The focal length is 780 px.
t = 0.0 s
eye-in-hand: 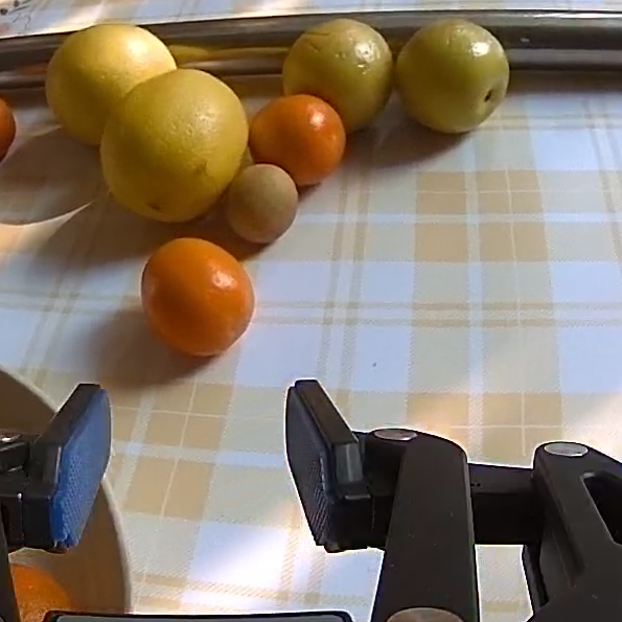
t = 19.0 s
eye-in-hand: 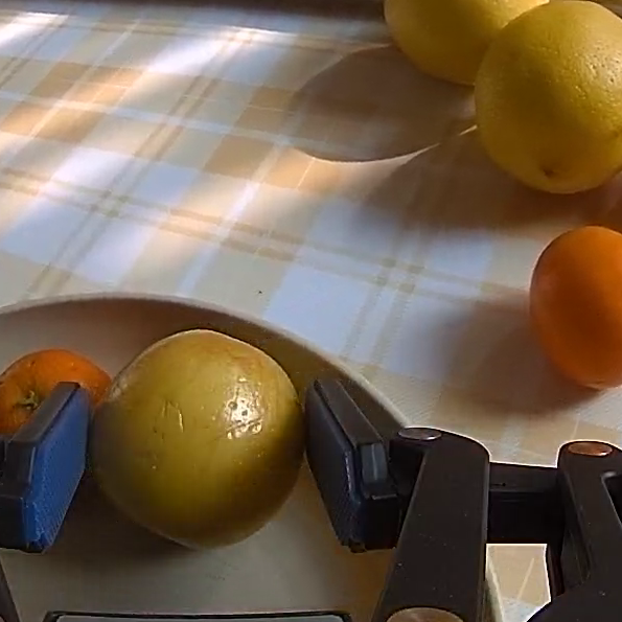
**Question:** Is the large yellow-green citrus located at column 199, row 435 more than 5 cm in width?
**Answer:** No

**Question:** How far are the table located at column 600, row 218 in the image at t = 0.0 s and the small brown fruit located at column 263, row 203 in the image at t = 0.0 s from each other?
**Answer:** 12.7 cm

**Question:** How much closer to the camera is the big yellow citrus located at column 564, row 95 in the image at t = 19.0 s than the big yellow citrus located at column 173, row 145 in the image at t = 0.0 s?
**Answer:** 8.6 cm

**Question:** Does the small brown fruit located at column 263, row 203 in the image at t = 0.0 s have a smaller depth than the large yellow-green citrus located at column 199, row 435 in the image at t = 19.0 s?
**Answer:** No

